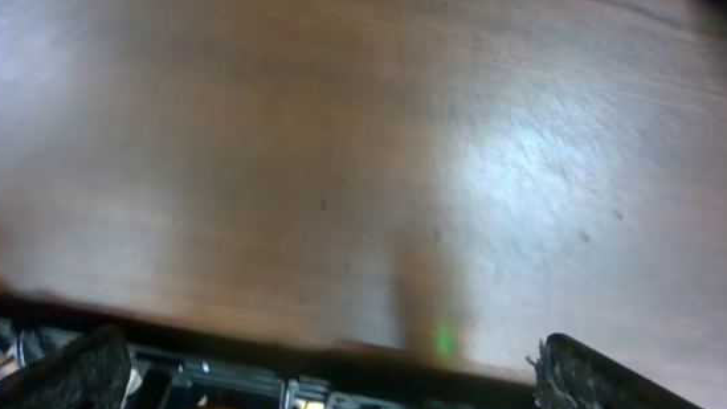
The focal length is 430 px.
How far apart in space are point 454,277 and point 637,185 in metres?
0.110

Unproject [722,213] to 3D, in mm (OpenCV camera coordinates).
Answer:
(171, 4, 214)

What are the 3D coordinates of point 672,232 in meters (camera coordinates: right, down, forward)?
(0.156, 0.014, 0.226)

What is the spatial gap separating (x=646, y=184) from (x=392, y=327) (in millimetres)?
192

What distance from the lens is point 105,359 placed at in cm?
8.3

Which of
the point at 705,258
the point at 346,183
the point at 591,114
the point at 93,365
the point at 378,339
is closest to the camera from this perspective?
the point at 93,365

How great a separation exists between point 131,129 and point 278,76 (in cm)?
8.4

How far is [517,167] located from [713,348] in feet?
0.756

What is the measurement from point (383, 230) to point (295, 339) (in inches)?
6.44

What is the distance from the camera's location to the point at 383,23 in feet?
0.511

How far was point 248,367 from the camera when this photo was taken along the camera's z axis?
0.363 metres

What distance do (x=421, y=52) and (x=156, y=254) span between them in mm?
220

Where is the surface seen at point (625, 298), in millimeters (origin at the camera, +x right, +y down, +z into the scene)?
(161, 58, 274)

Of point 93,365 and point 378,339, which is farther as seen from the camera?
point 378,339

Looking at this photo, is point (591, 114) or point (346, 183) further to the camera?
point (346, 183)

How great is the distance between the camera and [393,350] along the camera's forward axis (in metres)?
0.354

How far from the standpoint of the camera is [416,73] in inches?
6.70

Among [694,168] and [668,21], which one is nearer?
[668,21]

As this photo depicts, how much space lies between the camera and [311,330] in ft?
1.120

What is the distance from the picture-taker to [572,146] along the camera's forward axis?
19.1 centimetres

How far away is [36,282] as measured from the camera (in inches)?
12.76

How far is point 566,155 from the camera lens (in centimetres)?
19.5

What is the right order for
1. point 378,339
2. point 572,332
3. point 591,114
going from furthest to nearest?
point 378,339
point 572,332
point 591,114
